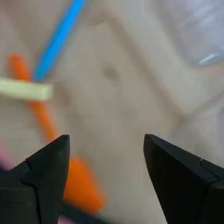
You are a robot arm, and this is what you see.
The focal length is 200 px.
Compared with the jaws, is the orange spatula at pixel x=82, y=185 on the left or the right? left
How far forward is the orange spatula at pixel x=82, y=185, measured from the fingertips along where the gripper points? 86 millimetres from the fingertips.
